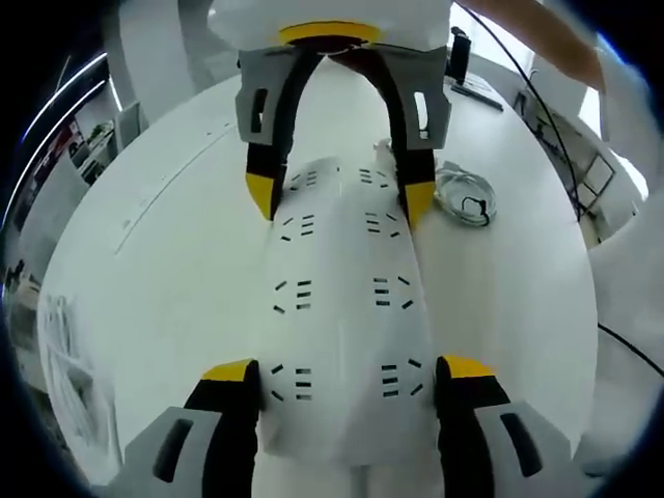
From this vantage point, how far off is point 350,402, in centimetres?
8.5 cm.
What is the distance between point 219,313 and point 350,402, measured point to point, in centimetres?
10.8 cm.
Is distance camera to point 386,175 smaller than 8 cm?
No.
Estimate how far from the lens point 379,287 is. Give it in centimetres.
11.4 cm.
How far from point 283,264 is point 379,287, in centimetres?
5.6 cm.
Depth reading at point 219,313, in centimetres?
13.6 cm.
